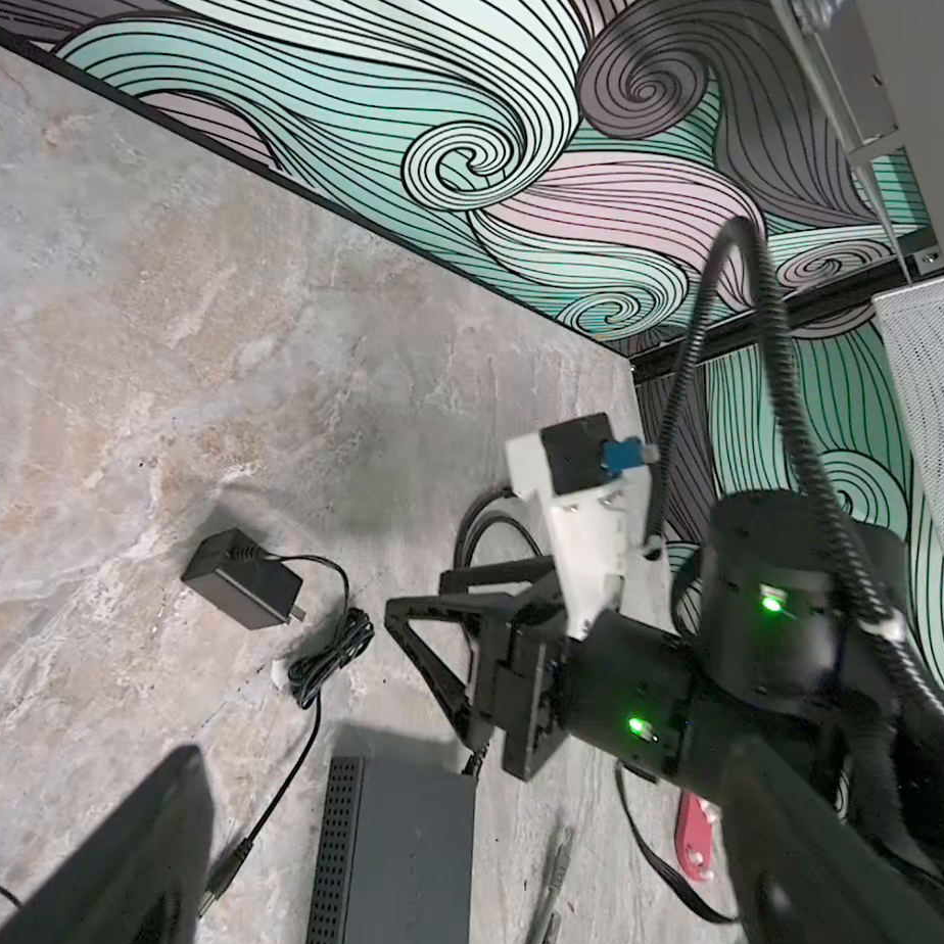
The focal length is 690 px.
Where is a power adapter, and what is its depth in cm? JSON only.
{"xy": [232, 570], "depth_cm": 35.3}
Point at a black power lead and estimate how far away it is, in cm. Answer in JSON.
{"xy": [321, 663], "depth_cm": 39.7}
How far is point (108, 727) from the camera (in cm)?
31.6
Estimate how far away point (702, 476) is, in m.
0.896
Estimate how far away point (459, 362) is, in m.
0.613
